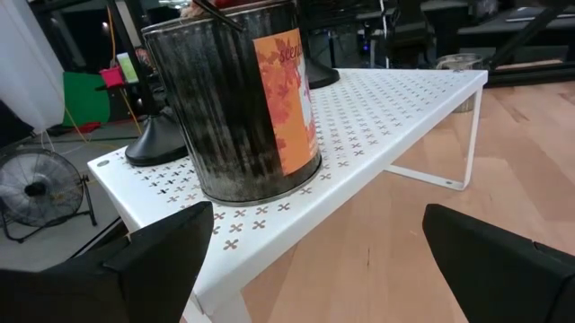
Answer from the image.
what's the forward distance to the orange-labelled can near x=247, y=99 from the fingertips along the tool axis
A: 0.018 meters
B: 0.055 meters
C: 0.032 meters
D: 0.011 meters
C
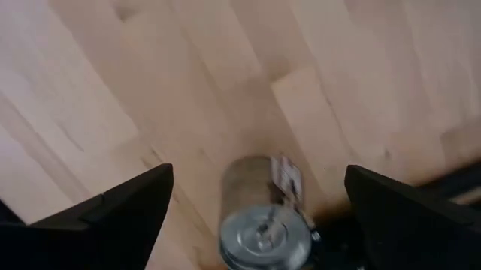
what's the forward distance to the small metal-lidded jar near x=262, y=220 from the fingertips along the tool axis
A: 0.060 meters
B: 0.252 meters
C: 0.123 meters
A
